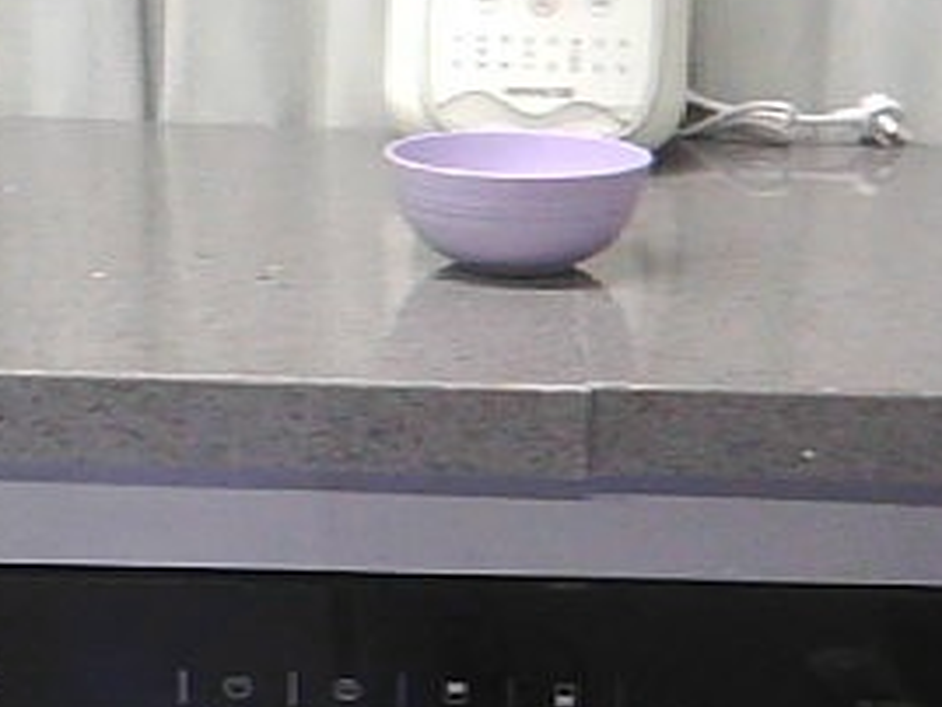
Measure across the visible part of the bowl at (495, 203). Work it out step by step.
Actual size ≈ 11.5 cm
Edges: (400, 203), (635, 203)
Apparent size = 635 - 400 = 235 px
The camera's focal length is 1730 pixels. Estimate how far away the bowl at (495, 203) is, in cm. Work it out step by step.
Distance = focal length · actual size / apparent size = 1730 · 11.5 / 235 = 84.7 cm
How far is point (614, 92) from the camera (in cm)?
111.4
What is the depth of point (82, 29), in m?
1.30
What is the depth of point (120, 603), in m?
0.75
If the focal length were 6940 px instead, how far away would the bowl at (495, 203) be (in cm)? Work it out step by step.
Distance = focal length · actual size / apparent size = 6940 · 11.5 / 235 = 339.6 cm
